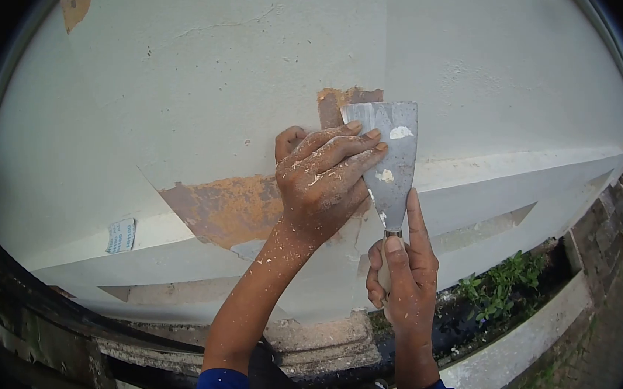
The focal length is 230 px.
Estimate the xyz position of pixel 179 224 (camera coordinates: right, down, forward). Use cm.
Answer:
(-21.8, 4.5, 32.5)

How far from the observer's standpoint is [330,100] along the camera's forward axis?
0.621 ft

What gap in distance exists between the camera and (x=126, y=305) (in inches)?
42.64

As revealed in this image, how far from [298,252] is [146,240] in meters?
0.300

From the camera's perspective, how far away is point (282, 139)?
19.5 cm

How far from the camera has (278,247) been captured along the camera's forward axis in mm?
231

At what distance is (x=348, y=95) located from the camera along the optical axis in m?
0.186

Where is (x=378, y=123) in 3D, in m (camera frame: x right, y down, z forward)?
(0.060, -0.065, 0.192)

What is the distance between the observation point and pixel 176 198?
0.250m

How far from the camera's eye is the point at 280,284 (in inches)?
9.23

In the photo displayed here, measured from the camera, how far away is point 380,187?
0.201 metres

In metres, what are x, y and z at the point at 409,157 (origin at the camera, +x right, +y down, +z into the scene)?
(0.090, -0.035, 0.194)

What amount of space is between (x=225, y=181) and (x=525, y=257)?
9.151 feet

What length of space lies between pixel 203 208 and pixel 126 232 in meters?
0.243

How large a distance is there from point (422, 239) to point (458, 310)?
2048mm

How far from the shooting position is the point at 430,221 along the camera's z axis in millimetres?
400

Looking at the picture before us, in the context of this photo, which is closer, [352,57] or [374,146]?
[352,57]

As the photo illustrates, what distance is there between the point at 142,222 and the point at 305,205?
0.356 meters

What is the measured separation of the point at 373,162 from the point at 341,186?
0.038 m
